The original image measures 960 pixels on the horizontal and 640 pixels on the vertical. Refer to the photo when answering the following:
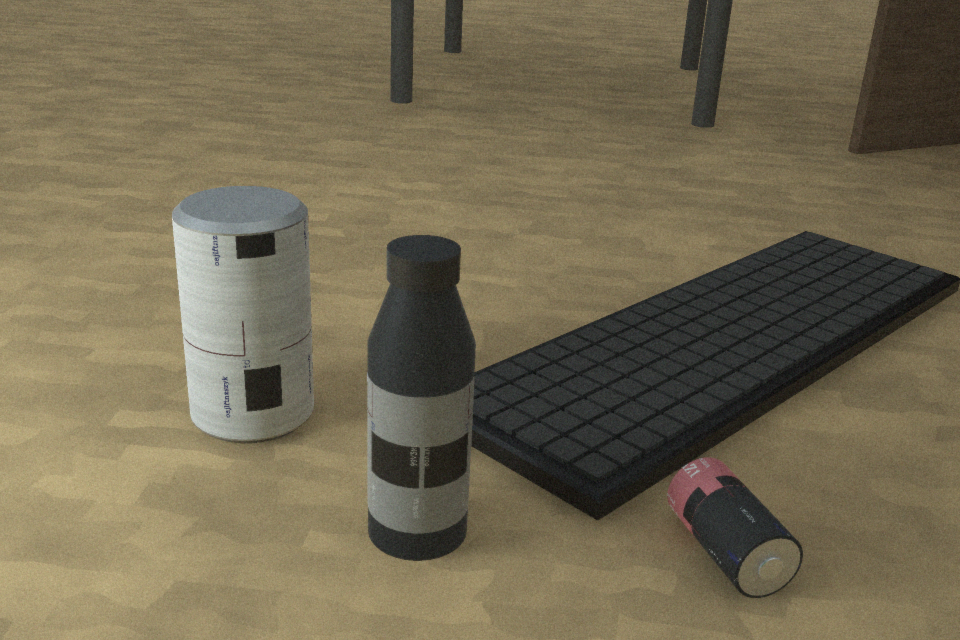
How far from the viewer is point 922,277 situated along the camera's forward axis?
0.726 meters

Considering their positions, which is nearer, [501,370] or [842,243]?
[501,370]

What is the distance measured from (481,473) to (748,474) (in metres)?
0.139

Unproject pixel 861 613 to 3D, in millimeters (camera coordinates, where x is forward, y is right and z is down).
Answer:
(415, 162, 125)

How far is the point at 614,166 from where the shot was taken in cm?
102.1

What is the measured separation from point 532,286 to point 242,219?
0.297 metres

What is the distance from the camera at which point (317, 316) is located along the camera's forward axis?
2.156 ft

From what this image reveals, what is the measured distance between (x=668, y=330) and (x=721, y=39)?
0.647 metres

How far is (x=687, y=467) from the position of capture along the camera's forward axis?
0.456 meters

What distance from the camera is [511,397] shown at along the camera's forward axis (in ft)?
1.755

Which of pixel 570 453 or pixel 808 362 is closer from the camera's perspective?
pixel 570 453

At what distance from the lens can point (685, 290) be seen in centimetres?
68.4

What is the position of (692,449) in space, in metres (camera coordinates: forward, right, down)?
(0.509, 0.111, 0.067)

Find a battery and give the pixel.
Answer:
[735, 528]

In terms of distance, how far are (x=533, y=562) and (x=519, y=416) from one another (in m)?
0.099

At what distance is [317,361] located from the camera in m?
0.599

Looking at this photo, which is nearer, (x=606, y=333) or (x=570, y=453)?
(x=570, y=453)

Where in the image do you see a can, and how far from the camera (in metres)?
[245,311], 0.477 metres

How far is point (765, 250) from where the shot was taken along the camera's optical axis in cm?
77.2
